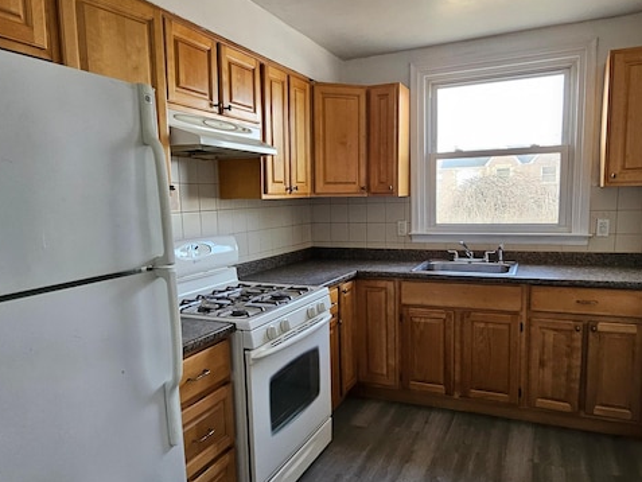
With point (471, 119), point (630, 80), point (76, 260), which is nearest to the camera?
point (76, 260)

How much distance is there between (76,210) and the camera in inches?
41.8

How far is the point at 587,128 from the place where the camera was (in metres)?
3.03

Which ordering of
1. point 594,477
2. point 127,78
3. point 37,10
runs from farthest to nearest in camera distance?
1. point 594,477
2. point 127,78
3. point 37,10

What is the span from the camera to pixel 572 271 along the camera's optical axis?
9.42 ft

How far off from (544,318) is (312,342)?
137cm

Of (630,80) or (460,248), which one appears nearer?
(630,80)

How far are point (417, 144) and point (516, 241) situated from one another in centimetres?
98

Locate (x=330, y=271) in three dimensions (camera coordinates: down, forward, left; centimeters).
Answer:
(20, 308, -6)

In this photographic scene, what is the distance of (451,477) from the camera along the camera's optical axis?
2262 mm

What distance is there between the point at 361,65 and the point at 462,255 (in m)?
1.63

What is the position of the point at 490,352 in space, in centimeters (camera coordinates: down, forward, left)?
(67, 283, -103)

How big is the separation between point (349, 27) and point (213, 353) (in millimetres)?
2236

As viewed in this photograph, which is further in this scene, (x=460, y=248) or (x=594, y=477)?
(x=460, y=248)

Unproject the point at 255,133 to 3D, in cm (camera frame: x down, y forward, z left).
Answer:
(-57, 255, 35)

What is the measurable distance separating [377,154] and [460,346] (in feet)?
4.58

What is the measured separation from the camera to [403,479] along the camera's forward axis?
2251 mm

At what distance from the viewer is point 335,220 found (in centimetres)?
376

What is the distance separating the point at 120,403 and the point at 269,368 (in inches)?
33.9

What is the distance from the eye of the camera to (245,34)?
2.61 meters

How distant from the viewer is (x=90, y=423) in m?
1.10

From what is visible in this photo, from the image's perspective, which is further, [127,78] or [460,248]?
[460,248]

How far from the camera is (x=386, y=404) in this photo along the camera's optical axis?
3.11 m
